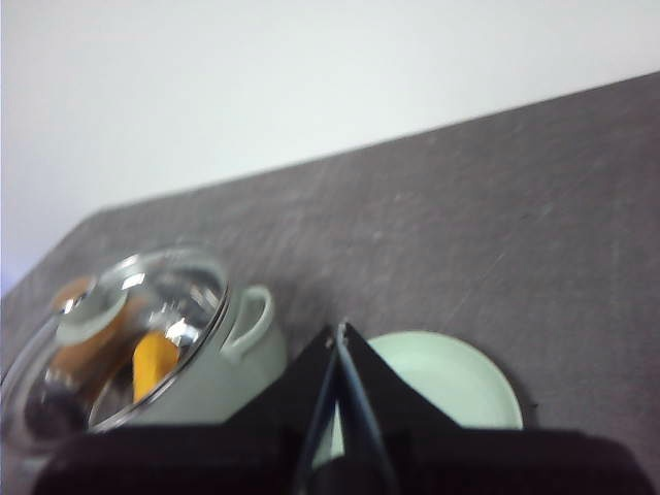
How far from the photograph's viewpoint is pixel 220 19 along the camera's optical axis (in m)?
0.768

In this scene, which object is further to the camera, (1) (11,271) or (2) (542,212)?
(1) (11,271)

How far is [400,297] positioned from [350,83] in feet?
1.403

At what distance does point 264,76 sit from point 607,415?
712 mm

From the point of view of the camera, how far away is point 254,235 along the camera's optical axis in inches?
29.97

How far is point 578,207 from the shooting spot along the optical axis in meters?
0.519

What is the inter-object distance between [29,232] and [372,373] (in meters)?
1.462

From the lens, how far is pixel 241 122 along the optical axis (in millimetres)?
889

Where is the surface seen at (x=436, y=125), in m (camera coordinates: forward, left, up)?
(0.800, -0.169, 0.208)

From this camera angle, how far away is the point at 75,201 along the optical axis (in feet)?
3.821

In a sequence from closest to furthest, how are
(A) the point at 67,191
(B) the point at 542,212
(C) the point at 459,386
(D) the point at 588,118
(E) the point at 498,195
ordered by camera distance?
(C) the point at 459,386 → (B) the point at 542,212 → (E) the point at 498,195 → (D) the point at 588,118 → (A) the point at 67,191

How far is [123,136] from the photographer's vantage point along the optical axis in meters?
0.984

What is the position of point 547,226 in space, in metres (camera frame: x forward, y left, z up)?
(0.517, -0.231, 0.022)

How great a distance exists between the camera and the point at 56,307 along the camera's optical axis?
1.297 ft

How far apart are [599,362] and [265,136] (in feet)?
2.288

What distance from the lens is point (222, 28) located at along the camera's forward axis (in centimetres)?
77.8

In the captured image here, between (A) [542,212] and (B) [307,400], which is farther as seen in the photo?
(A) [542,212]

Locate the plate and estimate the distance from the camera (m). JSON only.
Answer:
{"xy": [433, 387], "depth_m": 0.415}
